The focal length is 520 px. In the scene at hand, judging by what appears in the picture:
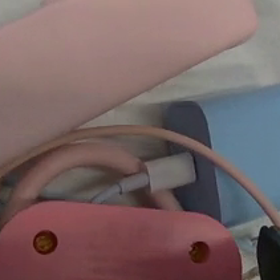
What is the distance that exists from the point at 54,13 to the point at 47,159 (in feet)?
0.144

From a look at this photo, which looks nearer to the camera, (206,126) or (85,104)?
(85,104)

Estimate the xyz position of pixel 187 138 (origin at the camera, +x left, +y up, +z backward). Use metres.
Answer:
(-0.014, 0.000, -0.150)

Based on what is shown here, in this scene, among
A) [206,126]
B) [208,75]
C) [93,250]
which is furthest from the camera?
[208,75]

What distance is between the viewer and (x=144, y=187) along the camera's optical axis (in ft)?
0.508

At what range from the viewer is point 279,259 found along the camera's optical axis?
123mm

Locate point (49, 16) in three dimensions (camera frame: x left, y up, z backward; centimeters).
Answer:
(2.0, 2.8, -11.7)

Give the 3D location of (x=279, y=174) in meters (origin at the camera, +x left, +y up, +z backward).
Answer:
(-0.043, -0.011, -0.158)

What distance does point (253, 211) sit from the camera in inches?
6.04

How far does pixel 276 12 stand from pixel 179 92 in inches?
1.94

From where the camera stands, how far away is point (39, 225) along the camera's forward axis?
10.7 centimetres

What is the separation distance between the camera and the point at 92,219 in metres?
0.109

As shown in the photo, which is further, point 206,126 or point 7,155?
point 206,126

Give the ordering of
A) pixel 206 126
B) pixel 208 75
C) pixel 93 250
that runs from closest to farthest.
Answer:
pixel 93 250 → pixel 206 126 → pixel 208 75

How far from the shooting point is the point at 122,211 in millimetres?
111

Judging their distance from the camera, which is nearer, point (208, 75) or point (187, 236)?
point (187, 236)

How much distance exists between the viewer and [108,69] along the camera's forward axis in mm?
122

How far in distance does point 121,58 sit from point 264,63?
8.5cm

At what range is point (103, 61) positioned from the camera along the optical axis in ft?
0.398

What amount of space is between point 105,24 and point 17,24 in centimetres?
2.0

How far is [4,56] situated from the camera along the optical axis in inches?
4.54

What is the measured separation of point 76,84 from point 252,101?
0.060 meters
